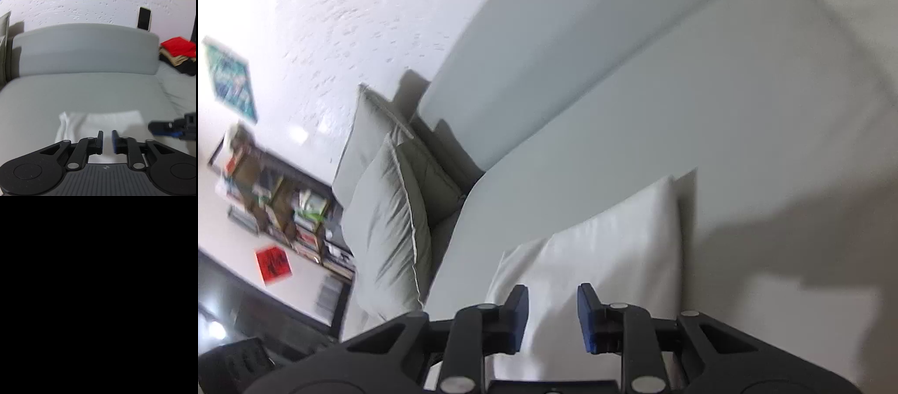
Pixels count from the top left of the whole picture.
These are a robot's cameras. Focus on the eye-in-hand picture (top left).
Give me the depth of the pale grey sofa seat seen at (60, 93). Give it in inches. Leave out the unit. 15.1
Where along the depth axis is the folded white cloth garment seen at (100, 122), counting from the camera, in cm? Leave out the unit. 28.7
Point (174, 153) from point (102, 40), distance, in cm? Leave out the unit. 55.5
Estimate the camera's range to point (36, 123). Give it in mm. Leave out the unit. 269
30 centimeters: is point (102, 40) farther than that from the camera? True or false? True
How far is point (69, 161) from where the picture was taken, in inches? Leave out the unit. 2.5
